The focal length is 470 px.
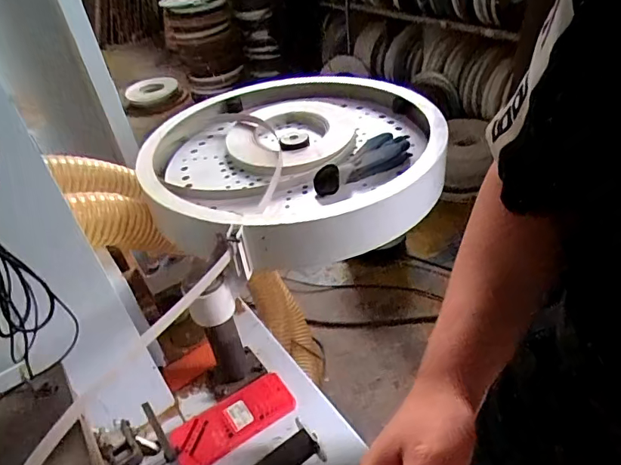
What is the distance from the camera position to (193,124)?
1218 millimetres

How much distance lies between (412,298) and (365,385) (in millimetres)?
418

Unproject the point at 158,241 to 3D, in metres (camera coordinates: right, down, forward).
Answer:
(-0.343, 0.020, 1.067)

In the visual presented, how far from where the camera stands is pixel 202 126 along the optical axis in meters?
1.24

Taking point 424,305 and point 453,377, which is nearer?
point 453,377

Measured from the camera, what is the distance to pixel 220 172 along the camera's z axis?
1.07m

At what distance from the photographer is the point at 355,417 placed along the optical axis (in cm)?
153.1

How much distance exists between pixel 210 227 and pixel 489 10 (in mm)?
1930

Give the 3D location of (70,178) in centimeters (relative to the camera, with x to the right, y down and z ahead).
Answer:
(-52.6, -11.8, 103.9)

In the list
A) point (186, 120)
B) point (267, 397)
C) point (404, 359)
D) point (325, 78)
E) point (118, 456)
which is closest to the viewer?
point (118, 456)

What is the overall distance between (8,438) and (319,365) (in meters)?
1.12

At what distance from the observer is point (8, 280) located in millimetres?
585

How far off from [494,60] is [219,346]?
209.5 cm

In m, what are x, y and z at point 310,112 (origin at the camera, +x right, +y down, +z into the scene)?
(0.001, -0.308, 1.216)

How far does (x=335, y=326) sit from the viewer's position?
182.7 centimetres

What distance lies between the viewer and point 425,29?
8.130 ft

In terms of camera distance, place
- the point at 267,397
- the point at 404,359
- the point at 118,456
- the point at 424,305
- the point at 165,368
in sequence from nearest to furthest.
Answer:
the point at 118,456 → the point at 267,397 → the point at 165,368 → the point at 404,359 → the point at 424,305

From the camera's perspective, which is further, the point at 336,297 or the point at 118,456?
the point at 336,297

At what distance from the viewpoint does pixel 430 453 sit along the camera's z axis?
0.29 metres

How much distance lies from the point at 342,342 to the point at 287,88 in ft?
3.06

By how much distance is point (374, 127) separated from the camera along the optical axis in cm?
112.5

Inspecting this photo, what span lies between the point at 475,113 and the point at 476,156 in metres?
0.47

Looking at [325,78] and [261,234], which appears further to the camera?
[325,78]
